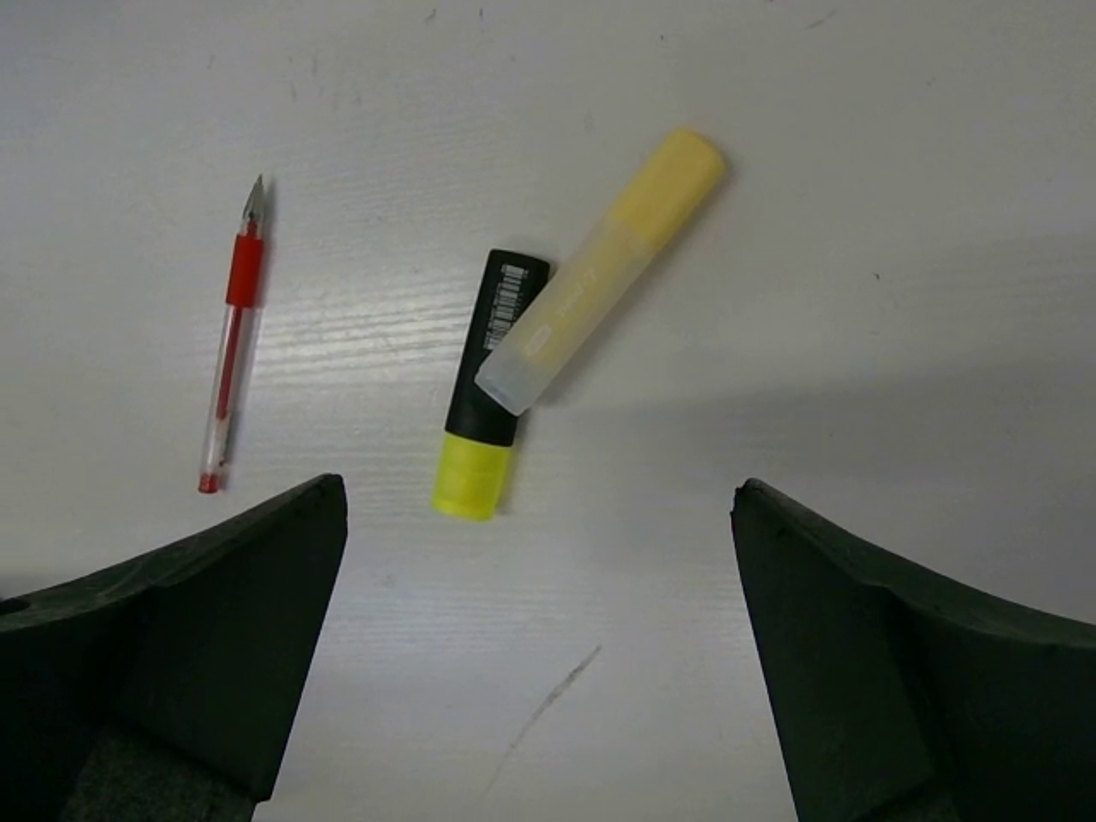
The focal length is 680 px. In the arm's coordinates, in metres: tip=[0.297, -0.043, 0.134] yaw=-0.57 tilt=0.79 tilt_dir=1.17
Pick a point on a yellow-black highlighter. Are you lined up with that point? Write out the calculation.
Yellow-black highlighter: at (482, 428)
Going straight down, the gripper lands at: (602, 427)
Error right in the image ≈ -0.044 m
Error up in the image ≈ 0.000 m
Image right, in the arm's axes = (cos(yaw), sin(yaw)) = (cos(-0.57), sin(-0.57)) = (0.842, -0.540)
Image up, in the arm's axes = (-sin(yaw), cos(yaw)) = (0.540, 0.842)
Move = error right · image right + error up · image up = -0.044 · (0.842, -0.540) + 0.000 · (0.540, 0.842) = (-0.037, 0.024) m
New position = tip + move = (0.297, -0.043) + (-0.037, 0.024) = (0.260, -0.019) m
Distance to move = √((-0.037)² + 0.024²) = 0.044 m
Lined up (within 0.02 m)? 0.044 ≥ 0.02, so no
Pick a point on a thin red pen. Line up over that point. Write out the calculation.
Thin red pen: at (242, 298)
Going straight down, the gripper lands at: (602, 427)
Error right in the image ≈ -0.149 m
Error up in the image ≈ 0.052 m
Image right, in the arm's axes = (cos(yaw), sin(yaw)) = (cos(-0.57), sin(-0.57)) = (0.842, -0.540)
Image up, in the arm's axes = (-sin(yaw), cos(yaw)) = (0.540, 0.842)
Move = error right · image right + error up · image up = -0.149 · (0.842, -0.540) + 0.052 · (0.540, 0.842) = (-0.097, 0.124) m
New position = tip + move = (0.297, -0.043) + (-0.097, 0.124) = (0.200, 0.081) m
Distance to move = √((-0.097)² + 0.124²) = 0.157 m
Lined up to begin with (within 0.02 m)? 0.157 ≥ 0.02, so no
